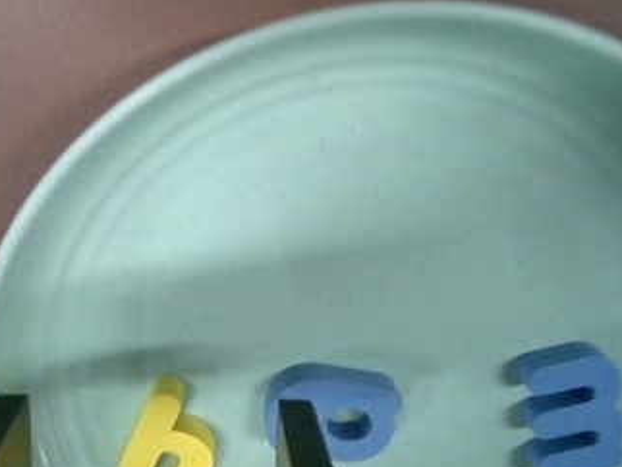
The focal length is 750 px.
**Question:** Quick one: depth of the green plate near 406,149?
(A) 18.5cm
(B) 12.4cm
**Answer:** A

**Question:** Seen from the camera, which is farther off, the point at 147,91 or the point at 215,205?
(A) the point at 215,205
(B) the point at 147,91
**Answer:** A

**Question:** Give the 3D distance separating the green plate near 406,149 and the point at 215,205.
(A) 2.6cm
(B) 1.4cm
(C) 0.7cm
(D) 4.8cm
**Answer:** D

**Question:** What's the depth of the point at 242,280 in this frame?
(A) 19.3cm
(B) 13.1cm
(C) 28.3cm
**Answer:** A

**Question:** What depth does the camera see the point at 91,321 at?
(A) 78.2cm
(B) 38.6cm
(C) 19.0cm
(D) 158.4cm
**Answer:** C

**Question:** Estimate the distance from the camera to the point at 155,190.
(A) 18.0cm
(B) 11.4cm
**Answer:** A

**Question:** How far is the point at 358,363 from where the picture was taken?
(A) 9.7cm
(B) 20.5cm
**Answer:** B

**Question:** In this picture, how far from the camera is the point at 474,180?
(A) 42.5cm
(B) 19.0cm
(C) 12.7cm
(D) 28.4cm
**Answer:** B

